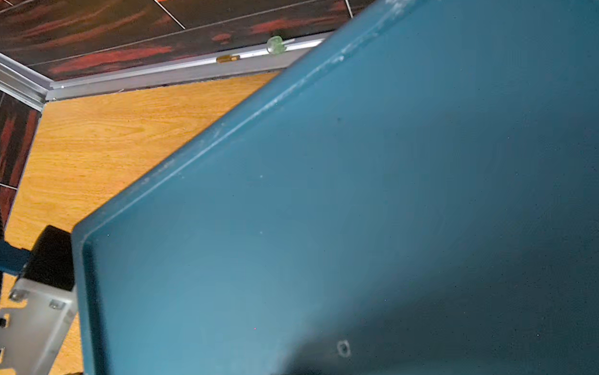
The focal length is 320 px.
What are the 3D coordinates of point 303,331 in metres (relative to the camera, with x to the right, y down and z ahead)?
(0.001, 0.041, 0.096)

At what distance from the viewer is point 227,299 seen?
0.107 m

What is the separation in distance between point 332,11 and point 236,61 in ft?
0.470

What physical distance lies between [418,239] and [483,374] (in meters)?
0.033

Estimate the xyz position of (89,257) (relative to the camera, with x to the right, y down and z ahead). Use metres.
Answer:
(-0.095, 0.030, 0.134)

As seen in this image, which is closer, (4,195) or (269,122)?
(269,122)

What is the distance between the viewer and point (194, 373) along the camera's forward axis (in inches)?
4.03

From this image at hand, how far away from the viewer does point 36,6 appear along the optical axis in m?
0.429

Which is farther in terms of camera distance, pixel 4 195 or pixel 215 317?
pixel 4 195

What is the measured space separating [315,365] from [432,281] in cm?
4.0

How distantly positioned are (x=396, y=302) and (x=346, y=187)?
3.5 centimetres

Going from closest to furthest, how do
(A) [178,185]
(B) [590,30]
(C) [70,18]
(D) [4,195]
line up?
1. (B) [590,30]
2. (A) [178,185]
3. (C) [70,18]
4. (D) [4,195]

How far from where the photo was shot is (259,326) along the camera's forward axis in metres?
0.101

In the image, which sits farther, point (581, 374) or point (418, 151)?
point (418, 151)

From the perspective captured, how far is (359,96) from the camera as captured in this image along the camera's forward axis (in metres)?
0.114

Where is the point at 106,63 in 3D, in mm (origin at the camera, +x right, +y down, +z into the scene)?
(-342, -203, 550)

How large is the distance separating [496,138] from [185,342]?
11.4 centimetres

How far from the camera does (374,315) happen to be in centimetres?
9.1

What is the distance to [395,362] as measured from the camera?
0.281 feet

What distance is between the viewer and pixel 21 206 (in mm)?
543

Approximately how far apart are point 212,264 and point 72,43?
57.7cm

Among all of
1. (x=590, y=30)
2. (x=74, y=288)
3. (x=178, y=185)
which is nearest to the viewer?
(x=590, y=30)

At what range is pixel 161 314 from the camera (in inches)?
4.51
